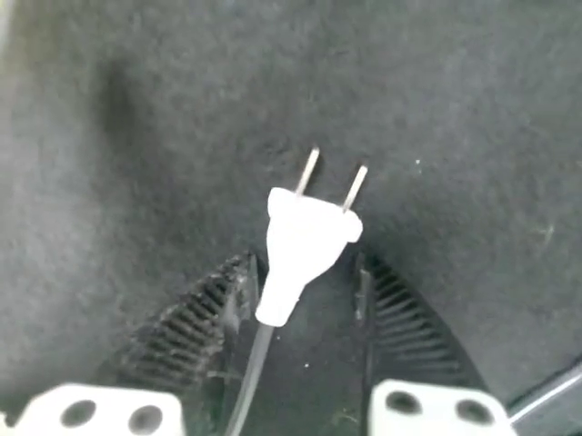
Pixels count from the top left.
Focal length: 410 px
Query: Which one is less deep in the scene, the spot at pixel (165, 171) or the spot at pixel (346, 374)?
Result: The spot at pixel (165, 171)
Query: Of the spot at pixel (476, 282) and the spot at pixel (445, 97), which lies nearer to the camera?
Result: The spot at pixel (445, 97)
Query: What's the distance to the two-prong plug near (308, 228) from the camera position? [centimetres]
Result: 11.0 cm
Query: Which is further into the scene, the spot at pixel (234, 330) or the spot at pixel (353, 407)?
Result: The spot at pixel (353, 407)
